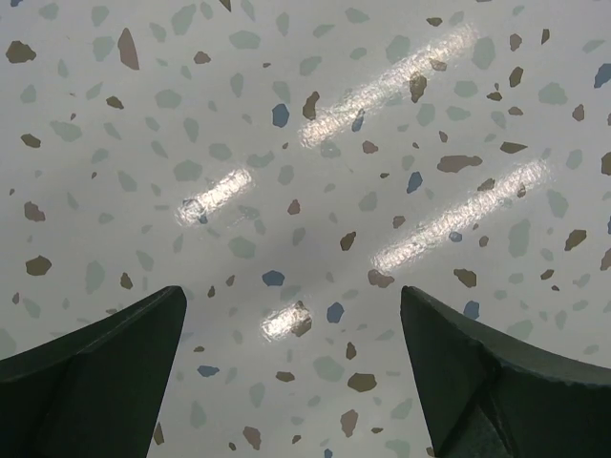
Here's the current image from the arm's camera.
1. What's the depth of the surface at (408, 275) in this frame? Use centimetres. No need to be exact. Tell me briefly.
The z-distance from the camera to the surface at (408, 275) is 27 centimetres.
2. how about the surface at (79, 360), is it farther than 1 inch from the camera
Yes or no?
Yes.
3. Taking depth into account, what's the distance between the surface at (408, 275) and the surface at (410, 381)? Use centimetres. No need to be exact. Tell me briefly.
Going straight from the surface at (408, 275) to the surface at (410, 381) covers 8 centimetres.
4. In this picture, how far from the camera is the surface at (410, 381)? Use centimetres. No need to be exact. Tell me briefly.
The depth of the surface at (410, 381) is 28 centimetres.
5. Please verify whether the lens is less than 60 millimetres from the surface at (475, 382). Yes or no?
No.
